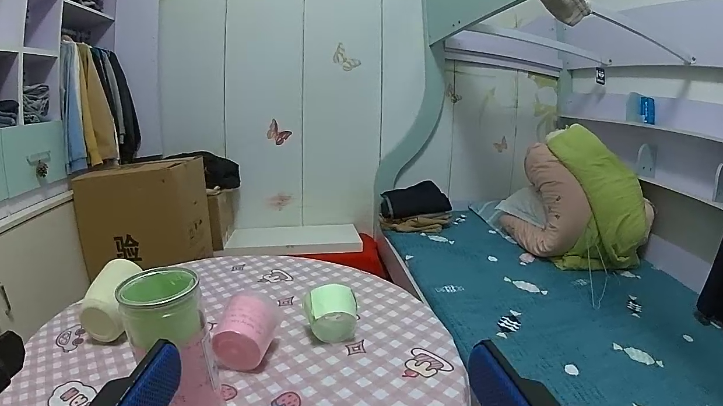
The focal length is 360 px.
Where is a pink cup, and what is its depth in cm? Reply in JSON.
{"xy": [242, 335], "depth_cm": 33.5}
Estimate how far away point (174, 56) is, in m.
1.554
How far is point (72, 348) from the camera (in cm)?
36.7
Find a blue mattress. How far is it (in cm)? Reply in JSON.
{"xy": [556, 346], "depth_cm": 75.9}
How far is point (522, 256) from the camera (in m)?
1.330
